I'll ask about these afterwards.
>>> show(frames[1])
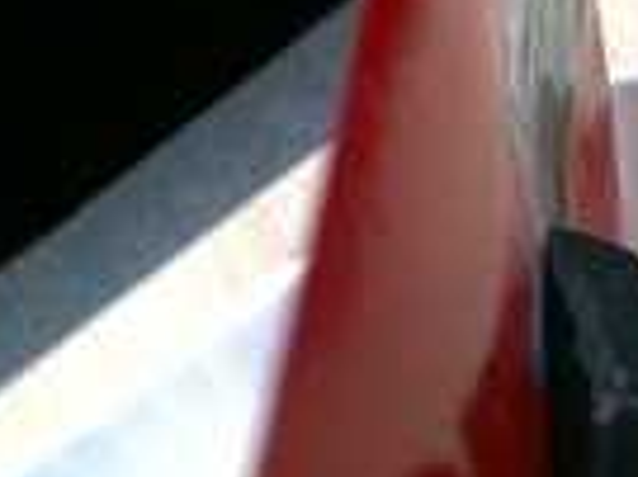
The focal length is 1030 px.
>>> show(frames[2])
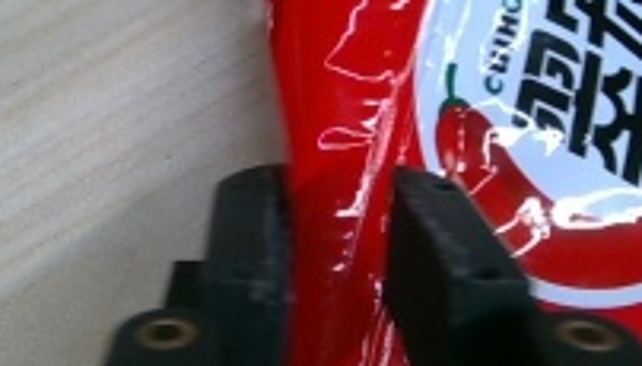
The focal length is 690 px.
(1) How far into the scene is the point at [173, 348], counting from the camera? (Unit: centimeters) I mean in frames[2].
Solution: 7 cm
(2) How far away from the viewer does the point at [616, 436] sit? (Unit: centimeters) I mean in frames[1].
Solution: 7 cm
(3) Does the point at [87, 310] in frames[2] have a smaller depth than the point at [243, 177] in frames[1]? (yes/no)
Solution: yes
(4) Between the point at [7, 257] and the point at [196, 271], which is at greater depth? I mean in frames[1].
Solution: the point at [7, 257]
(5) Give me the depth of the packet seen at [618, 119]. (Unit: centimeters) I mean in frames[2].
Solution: 13 cm
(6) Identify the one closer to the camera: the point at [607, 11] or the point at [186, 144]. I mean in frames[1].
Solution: the point at [607, 11]
